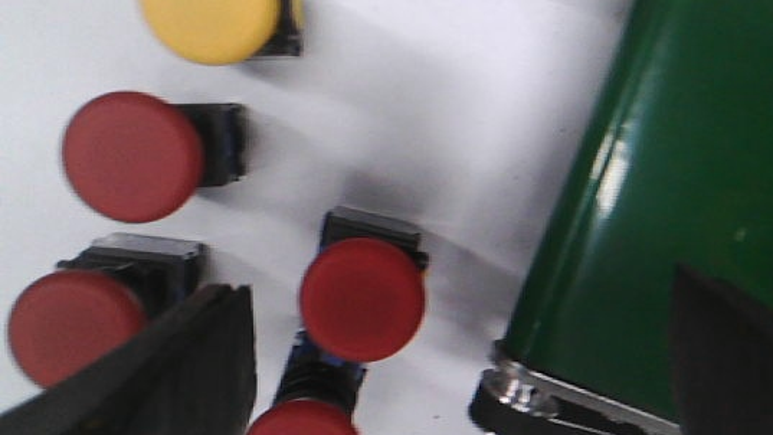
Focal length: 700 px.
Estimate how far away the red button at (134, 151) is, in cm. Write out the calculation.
Real span ≈ 3.6 cm
Opposite edges: (102, 211), (162, 101)
Span in pixels = √((162 − 102)² + (211 − 101)²) = 125 px
Distance = focal length × real span / span in pixels = 700 × 3.6 / 125 = 20.2 cm
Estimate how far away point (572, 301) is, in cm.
22.4
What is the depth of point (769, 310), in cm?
9.7
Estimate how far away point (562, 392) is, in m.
0.226
